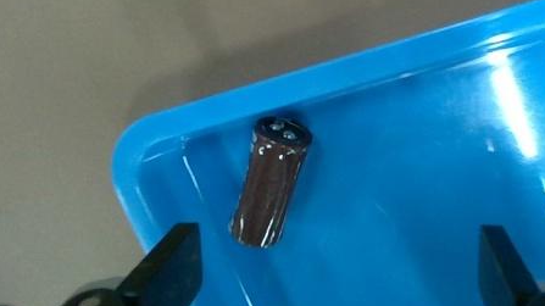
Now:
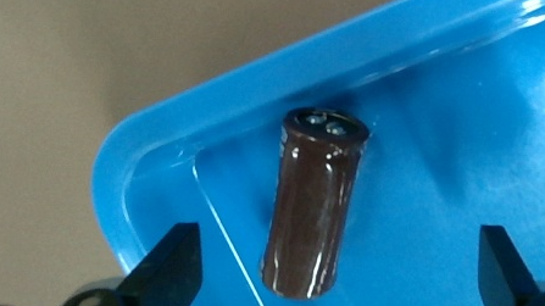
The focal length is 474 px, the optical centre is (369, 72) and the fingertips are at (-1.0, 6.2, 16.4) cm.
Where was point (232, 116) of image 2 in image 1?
[219, 123]
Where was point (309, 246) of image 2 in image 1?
[265, 212]
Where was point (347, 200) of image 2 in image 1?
[293, 183]
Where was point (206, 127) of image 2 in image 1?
[199, 129]
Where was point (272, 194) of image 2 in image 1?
[242, 175]
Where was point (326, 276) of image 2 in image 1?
[275, 233]
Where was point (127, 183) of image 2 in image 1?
[138, 163]
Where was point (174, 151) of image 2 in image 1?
[173, 142]
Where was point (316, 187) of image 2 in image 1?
[273, 174]
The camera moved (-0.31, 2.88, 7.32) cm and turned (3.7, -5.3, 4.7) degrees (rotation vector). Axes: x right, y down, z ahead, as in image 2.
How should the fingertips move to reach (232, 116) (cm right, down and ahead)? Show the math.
Same point in image 1: (219, 123)
Lens distortion: small
Without the rotation = (219, 123) rotated by (-3.7, 5.3, -4.7) degrees = (271, 163)
Disparity in y = 163 - 116 = 47 px
Pixels from centre = 163 - 72 = 91 px
Depth = (focal length × move down - pixels from centre × move ahead) / disparity = (474 × 2.88 - 91 × 7.32) / 47 = (1365.12 - 666.12) / 47 = 699 / 47 = 14.9 cm
Right of the camera = (x - centre x) × depth / focal length = (232 - 369) × 14.9 / 474 = -4.3 cm
Down from the camera = (y - centre y) × depth / focal length = (116 - 72) × 14.9 / 474 = 1.4 cm
Offset = (right, down, depth) - fingertips = (-4.3, 1.4, 14.9) - (-1.0, 6.2, 16.4) = (-3.3, -4.8, -1.5) cm
Between the fingers? no
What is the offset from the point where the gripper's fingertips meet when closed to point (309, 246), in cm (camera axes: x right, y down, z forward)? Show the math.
Same point in image 1: (265, 212)
Lens distortion: small, but the shift is too small to rely on once the turn is undone
Depth by eye ≈ 15.4 cm
Right of the camera = (x - centre x) × depth / focal length = (309 - 369) × 15.4 / 474 = -1.9 cm
Down from the camera = (y - centre y) × depth / focal length = (246 - 72) × 15.4 / 474 = 5.7 cm
Offset = (right, down, depth) - fingertips = (-1.9, 5.7, 15.4) - (-1.0, 6.2, 16.4) = (-0.9, -0.5, -1.0) cm
Between the fingers? yes
